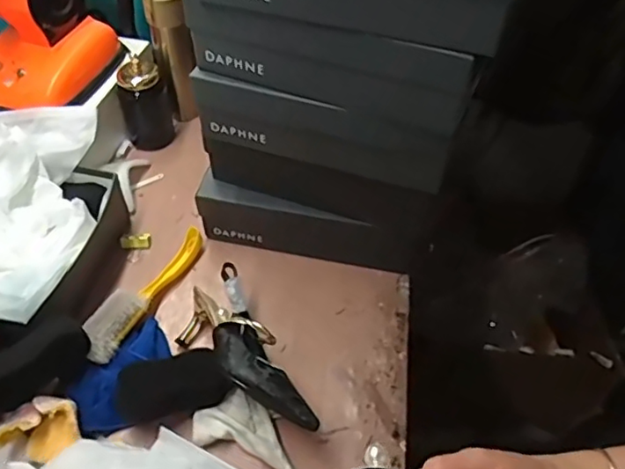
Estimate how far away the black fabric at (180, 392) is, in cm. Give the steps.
Edge pixels: (115, 401), (227, 375)
True size parallel to the image plane ≈ 13.5 cm
Size in pixels = √((227 − 115)² + (401 − 375)²) = 115 px
Focal length ≈ 600 px
Depth = focal length × true size / size in pixels = 600 × 13.5 / 115 = 70.4 cm
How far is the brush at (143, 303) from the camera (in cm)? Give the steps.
Edge pixels: (201, 232), (88, 358)
True size parallel to the image plane ≈ 22.5 cm
Size in pixels = √((201 − 88)² + (358 − 232)²) = 169 px
Depth = focal length × true size / size in pixels = 600 × 22.5 / 169 = 79.9 cm
